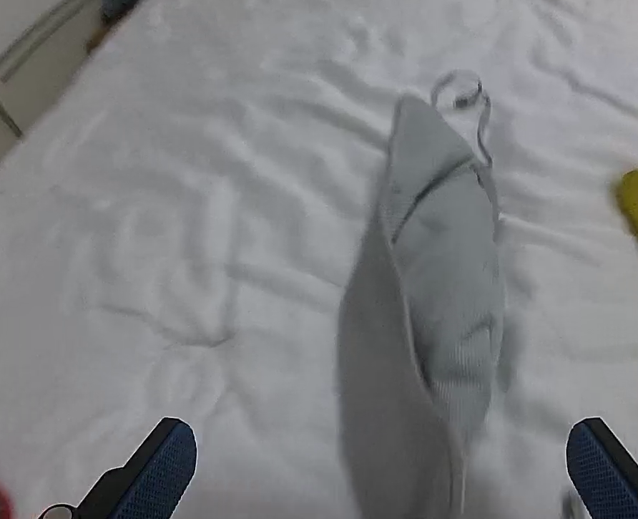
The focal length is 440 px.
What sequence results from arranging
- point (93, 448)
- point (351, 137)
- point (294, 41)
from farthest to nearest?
point (294, 41) → point (351, 137) → point (93, 448)

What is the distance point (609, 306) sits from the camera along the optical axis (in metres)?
0.158

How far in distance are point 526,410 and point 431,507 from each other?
0.169 ft

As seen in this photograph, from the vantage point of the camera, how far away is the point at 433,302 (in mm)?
168

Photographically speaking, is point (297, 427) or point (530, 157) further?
point (530, 157)

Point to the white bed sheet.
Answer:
[159, 172]

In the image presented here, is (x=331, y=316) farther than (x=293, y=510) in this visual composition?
Yes

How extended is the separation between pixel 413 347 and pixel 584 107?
0.656 ft

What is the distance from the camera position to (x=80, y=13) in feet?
3.975

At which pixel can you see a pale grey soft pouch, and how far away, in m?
(420, 316), 0.167 m

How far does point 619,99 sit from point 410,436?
253 millimetres

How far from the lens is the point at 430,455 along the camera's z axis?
0.144 meters

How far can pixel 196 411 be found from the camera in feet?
0.607

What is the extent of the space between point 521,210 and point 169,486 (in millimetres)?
190

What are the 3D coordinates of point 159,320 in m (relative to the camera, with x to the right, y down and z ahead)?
(-0.085, 0.030, 0.222)

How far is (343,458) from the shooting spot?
156mm

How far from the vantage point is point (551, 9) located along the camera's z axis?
31.9 cm

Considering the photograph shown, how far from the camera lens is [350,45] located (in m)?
0.339

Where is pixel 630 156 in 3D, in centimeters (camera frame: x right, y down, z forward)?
(17.4, -6.4, 20.1)
